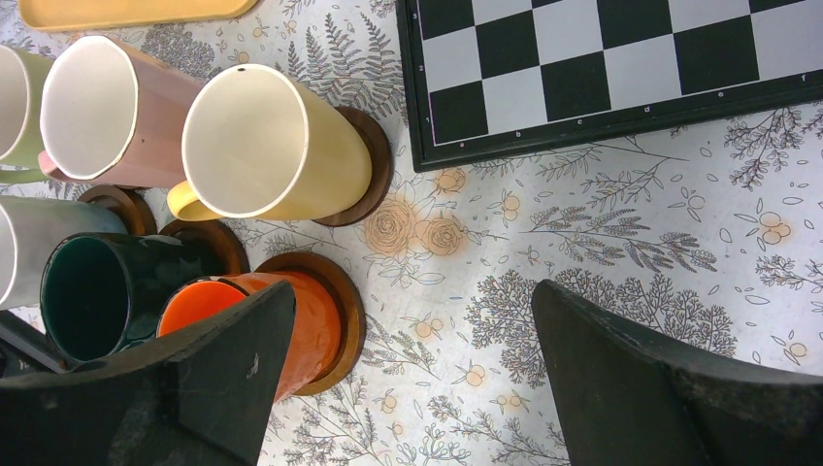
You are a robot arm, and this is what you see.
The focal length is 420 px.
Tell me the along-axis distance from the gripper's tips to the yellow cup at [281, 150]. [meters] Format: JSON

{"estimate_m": 0.134}

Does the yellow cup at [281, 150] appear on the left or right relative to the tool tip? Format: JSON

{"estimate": "left"}

